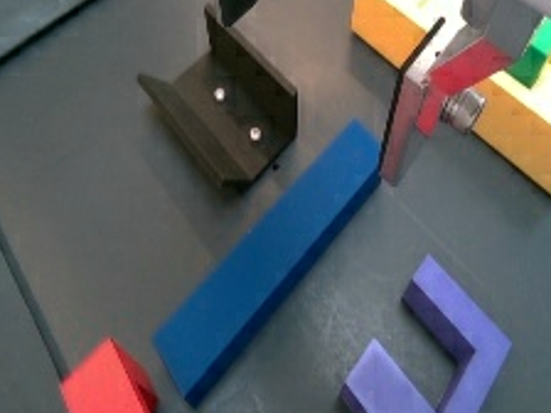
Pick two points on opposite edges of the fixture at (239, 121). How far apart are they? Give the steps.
Physical size ~ 11.7 cm
Opposite edges: (190, 69), (275, 158)
Size in the image = sqrt((275 - 190)**2 + (158 - 69)**2) = 123 px
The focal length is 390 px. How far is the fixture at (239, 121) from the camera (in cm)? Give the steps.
Depth = focal length * physical size / size in the image = 390 * 11.7 / 123 = 37.1 cm
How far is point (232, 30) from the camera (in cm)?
34.9
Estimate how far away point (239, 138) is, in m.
0.352
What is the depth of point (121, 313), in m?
0.291
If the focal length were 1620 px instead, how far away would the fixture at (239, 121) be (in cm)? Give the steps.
Depth = focal length * physical size / size in the image = 1620 * 11.7 / 123 = 154.1 cm
